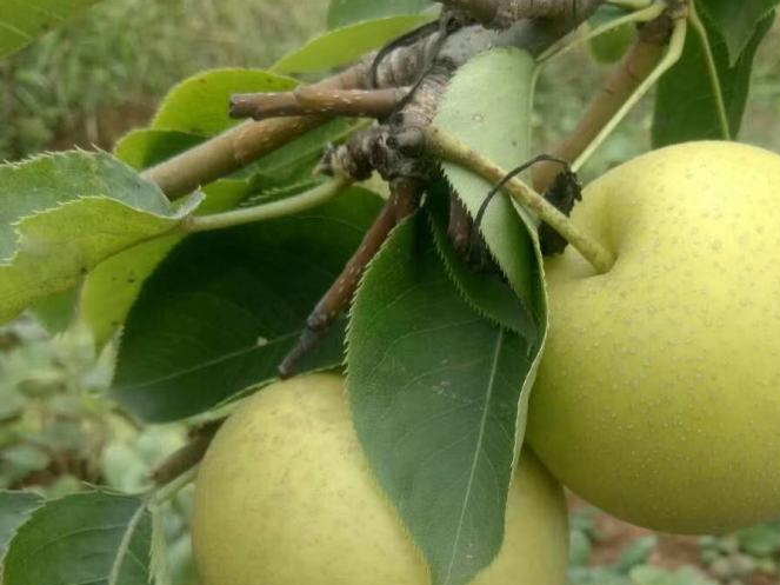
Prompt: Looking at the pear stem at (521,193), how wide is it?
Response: 0.004 meters.

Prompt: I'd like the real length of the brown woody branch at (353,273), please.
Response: 0.054 meters.

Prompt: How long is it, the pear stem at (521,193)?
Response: 0.047 meters.

